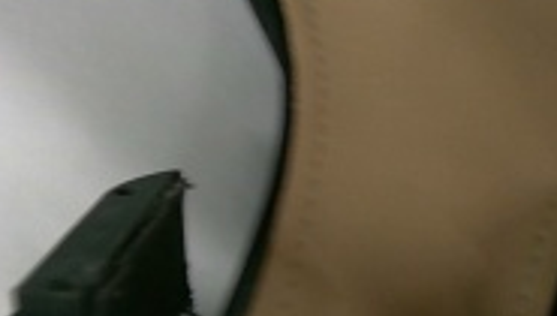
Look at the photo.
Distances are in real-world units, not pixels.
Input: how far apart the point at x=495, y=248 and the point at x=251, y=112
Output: 0.054 m
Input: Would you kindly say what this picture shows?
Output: It is a blurry close-up of a tan item with a dark edge and a stitch-like line, next to a pale grey surface, with a dark gripper finger at the lower left.
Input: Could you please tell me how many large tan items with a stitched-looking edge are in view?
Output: Just one.
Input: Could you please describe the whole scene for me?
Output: A large tan item with a dark, curved edge fills the right side of the photo, and a stitch-like line runs along its border. To its left is a plain, pale grey surface. A dark, worn-looking finger, probably the gripper's, reaches in from the lower left, and the whole picture is rather blurry.
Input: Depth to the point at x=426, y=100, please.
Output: 0.100 m
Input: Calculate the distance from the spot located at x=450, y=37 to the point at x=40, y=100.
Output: 0.080 m
